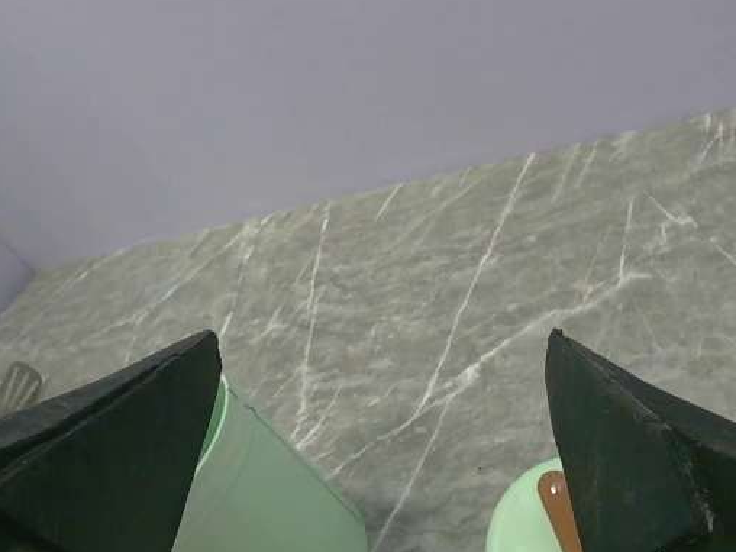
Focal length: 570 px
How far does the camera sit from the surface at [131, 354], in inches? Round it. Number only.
25

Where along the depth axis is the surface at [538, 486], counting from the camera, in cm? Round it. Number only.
31

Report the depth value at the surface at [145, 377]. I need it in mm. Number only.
112

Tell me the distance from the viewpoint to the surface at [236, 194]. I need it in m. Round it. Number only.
0.73

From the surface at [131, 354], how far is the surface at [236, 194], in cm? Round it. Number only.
23

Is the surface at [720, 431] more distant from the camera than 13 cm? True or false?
false

